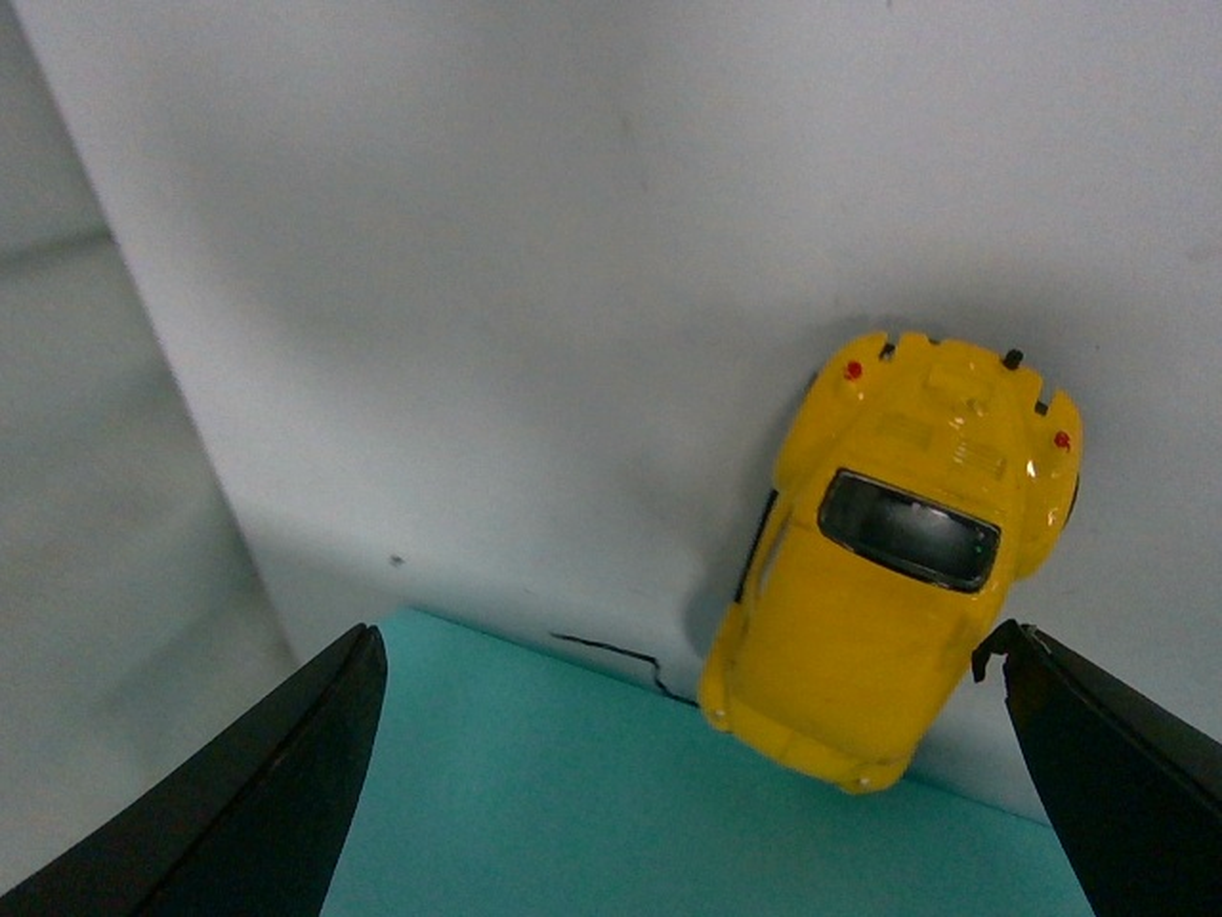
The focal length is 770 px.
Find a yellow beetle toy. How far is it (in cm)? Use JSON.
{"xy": [898, 564], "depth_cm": 11.1}
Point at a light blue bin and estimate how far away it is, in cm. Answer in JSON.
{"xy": [631, 803], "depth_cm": 17.4}
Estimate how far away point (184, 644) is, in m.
0.252
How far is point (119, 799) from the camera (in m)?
0.237
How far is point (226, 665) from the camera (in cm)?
26.8
